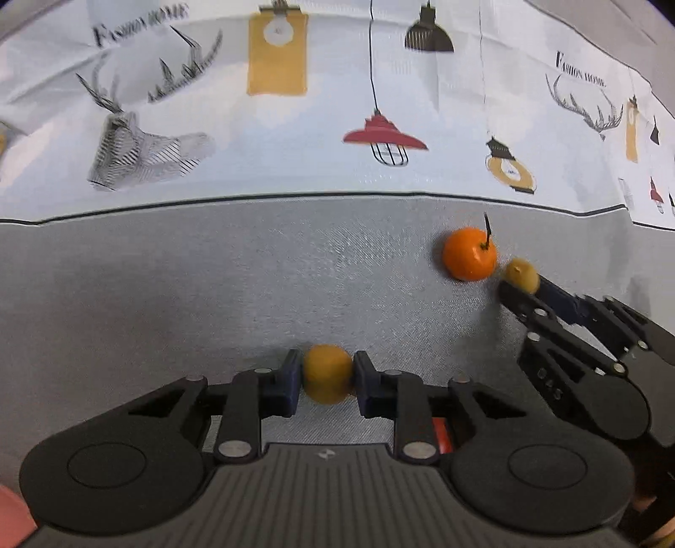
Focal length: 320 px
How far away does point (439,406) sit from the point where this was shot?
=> 9.0 cm.
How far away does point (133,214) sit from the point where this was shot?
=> 20.5 cm.
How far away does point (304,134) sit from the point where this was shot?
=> 25.2 cm.
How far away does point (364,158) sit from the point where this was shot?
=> 25.0 cm.
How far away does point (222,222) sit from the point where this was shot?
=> 21.0 cm.
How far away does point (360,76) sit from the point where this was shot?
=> 28.0 cm.
